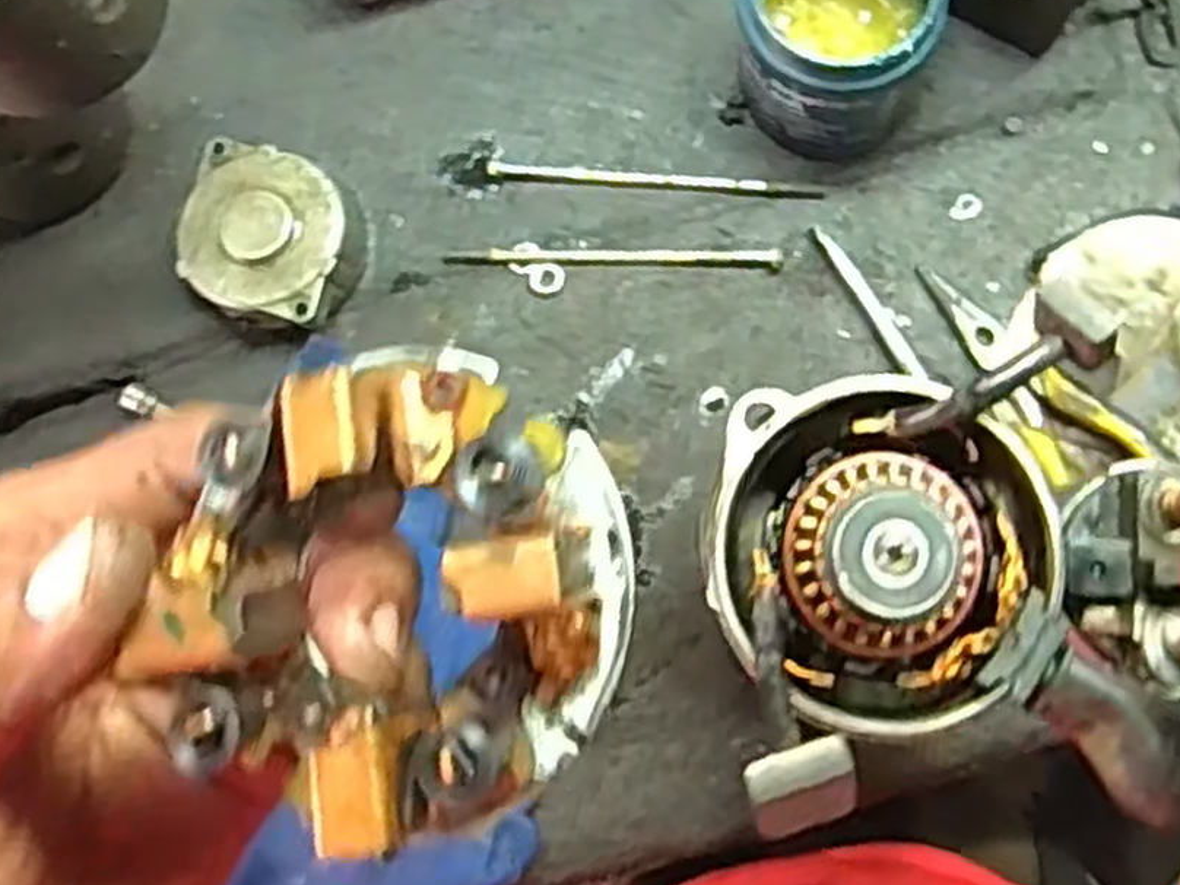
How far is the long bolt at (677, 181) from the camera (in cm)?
58.9
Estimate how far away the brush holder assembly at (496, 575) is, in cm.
17.9
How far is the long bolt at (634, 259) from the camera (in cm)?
57.9
